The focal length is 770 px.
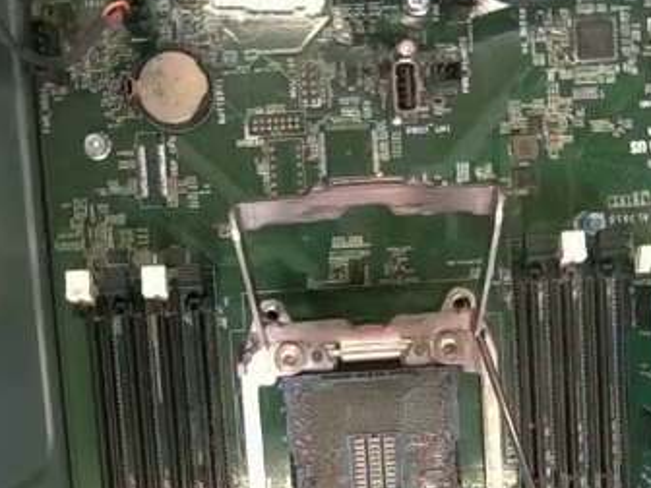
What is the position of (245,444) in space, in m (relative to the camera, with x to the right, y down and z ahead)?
(-0.024, 0.060, 0.226)

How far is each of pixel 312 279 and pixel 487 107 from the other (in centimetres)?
7.2

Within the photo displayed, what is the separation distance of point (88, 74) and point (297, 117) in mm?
62

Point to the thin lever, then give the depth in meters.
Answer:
(510, 425), 0.223 meters

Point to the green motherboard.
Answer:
[597,99]

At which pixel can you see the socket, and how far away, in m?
(374, 446), 0.221 m

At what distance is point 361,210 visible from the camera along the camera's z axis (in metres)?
0.228

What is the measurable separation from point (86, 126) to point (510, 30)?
127 millimetres

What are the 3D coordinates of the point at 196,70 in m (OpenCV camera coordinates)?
(-0.036, -0.048, 0.224)

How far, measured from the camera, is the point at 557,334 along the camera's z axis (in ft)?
0.732

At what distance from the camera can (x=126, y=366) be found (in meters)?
0.226

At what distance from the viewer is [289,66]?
0.755 feet

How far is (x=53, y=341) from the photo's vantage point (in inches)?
8.92

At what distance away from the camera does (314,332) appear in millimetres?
216

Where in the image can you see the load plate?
(367, 202)

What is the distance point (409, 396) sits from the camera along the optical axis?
0.222 meters

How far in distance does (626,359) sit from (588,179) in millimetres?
55

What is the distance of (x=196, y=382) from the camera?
226 mm
